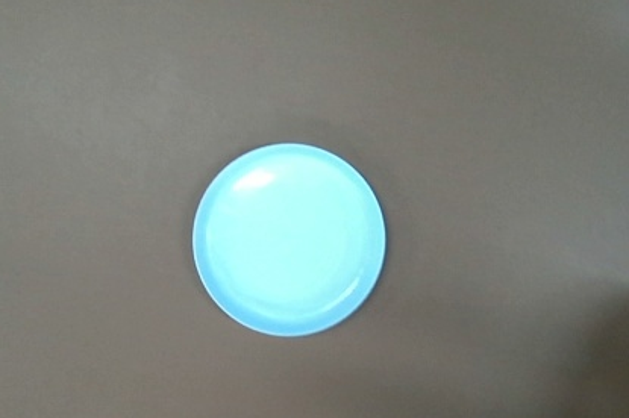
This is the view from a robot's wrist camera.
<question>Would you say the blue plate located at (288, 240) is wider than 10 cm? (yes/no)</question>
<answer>yes</answer>
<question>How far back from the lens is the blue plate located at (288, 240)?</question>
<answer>58.7 cm</answer>
